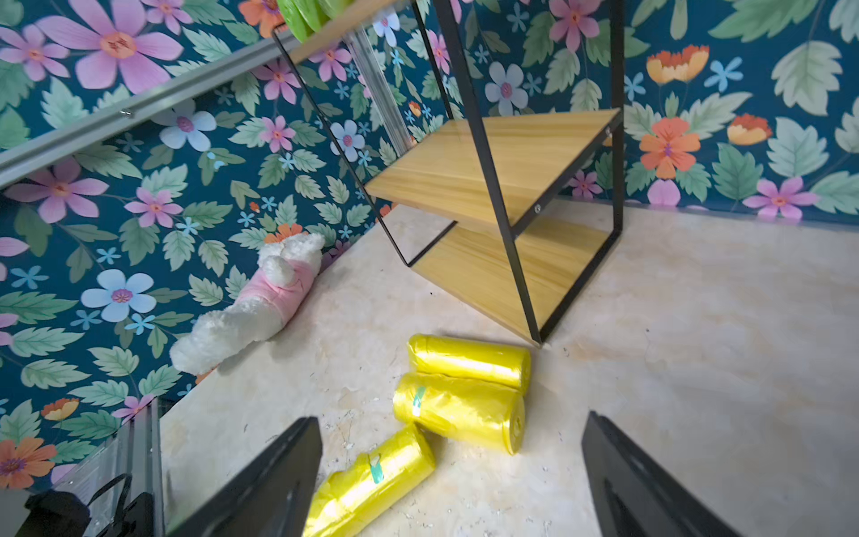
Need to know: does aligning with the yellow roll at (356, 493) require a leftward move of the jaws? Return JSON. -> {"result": true}
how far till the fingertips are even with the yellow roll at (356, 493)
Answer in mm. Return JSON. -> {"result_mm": 95}
